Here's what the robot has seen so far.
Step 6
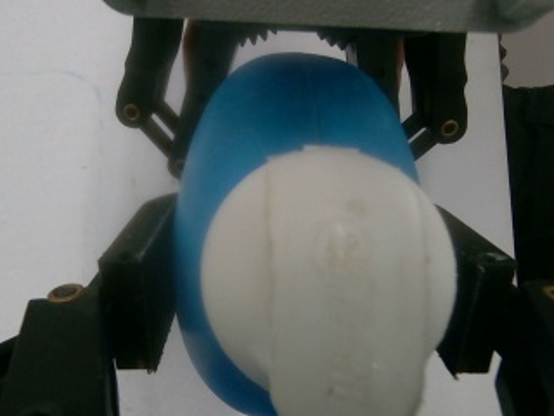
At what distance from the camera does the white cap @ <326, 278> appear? 2 in
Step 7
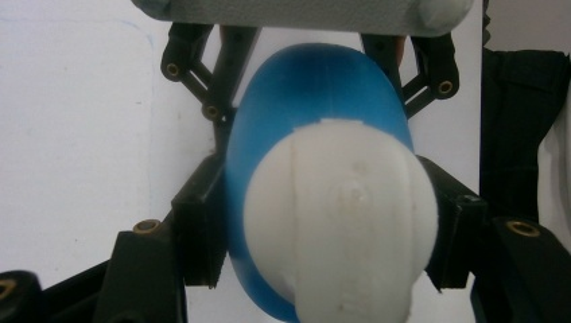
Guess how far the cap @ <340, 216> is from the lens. 2 in
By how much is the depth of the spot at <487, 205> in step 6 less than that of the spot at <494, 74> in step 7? 3 in
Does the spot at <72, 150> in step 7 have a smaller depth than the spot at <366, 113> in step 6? no
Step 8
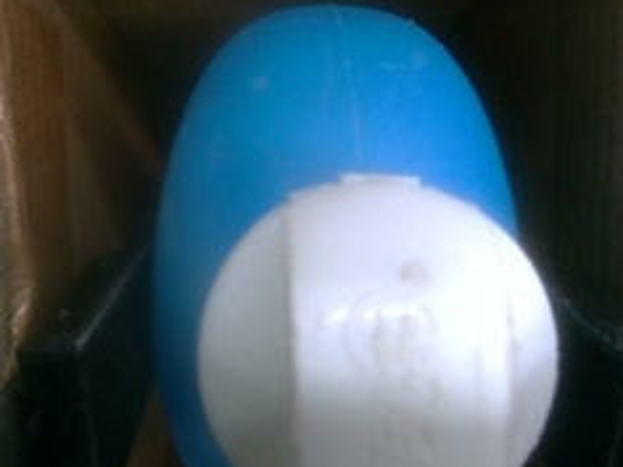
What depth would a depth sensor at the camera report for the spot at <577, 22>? 4 in
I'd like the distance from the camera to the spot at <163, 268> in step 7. 2 in
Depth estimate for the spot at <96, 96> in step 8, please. 5 in
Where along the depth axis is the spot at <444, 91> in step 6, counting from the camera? 4 in
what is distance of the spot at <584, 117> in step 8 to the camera 4 in
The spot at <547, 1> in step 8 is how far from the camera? 4 in
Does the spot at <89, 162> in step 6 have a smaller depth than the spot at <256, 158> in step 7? no
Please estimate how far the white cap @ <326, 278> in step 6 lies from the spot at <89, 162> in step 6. 10 in
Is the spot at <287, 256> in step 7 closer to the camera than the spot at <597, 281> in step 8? yes
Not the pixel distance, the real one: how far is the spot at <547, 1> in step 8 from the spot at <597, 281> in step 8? 2 in
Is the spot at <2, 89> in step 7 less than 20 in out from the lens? yes
